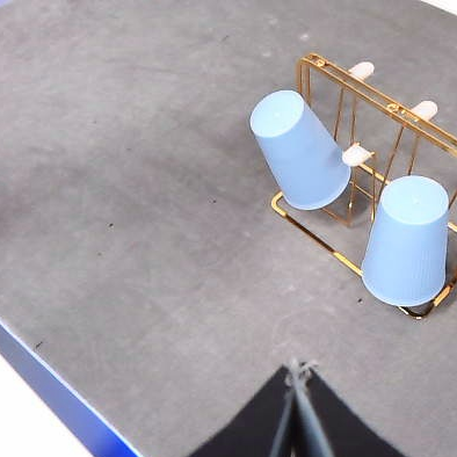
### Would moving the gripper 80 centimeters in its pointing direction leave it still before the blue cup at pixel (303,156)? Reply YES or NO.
NO.

